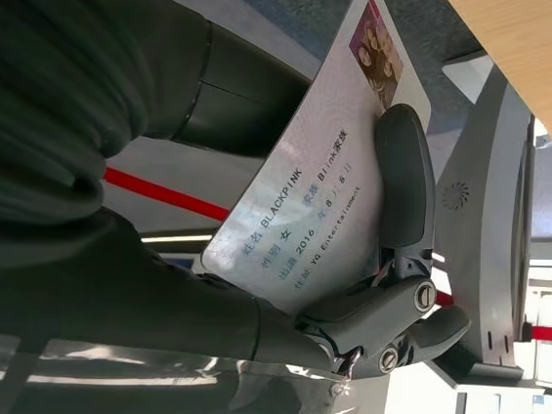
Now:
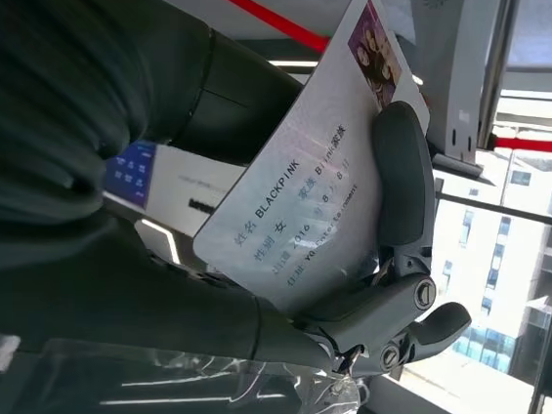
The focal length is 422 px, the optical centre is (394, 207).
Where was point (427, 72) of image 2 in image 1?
[455, 271]
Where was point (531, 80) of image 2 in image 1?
[549, 249]
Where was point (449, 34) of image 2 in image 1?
[474, 233]
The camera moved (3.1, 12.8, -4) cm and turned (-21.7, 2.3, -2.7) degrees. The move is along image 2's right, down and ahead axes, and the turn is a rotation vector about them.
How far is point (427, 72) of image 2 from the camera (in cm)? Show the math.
Same point in image 1: (455, 271)
Lens distortion: small
Without the rotation = (455, 271) rotated by (21.7, -2.3, 2.7) degrees = (439, 112)
Shift in y = 112 - 72 = 40 px
Pixels from centre = 112 - 207 = -95 px
Depth = (focal length * move down - pixels from centre * move ahead) / shift = (422 * 12.8 - (-95) * (-4)) / 40 = (5401.6 - 380) / 40 = 5021.6 / 40 = 125.5 cm
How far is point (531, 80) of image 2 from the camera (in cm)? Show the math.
Same point in image 1: (549, 249)
Lens distortion: small
Without the rotation = (549, 249) rotated by (21.7, -2.3, 2.7) degrees = (536, 94)
Shift in y = 94 - 80 = 14 px
Pixels from centre = 94 - 207 = -113 px
Depth = (focal length * move down - pixels from centre * move ahead) / shift = (422 * 12.8 - (-113) * (-4)) / 14 = (5401.6 - 452) / 14 = 4949.6 / 14 = 353.5 cm
